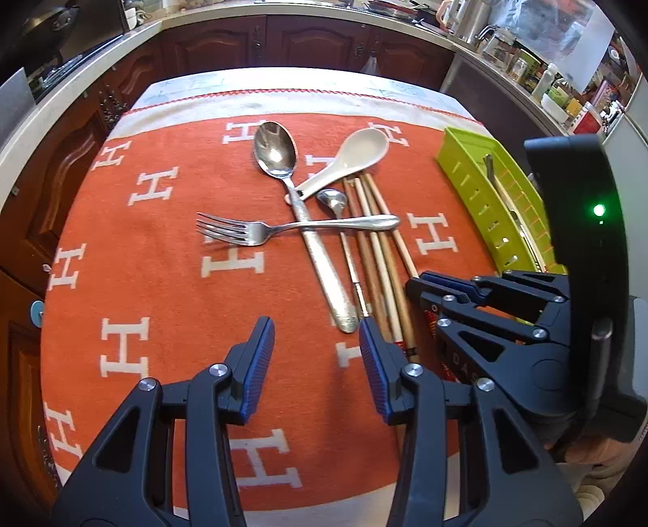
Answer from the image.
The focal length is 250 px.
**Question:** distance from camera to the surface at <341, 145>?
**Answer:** 23.3 centimetres

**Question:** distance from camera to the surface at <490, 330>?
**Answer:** 9.5 centimetres

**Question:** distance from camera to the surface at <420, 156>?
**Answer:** 27.1 centimetres

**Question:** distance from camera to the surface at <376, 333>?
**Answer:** 10.3 centimetres

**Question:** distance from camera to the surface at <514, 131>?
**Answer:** 54.1 centimetres

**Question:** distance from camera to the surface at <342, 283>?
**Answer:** 17.8 centimetres

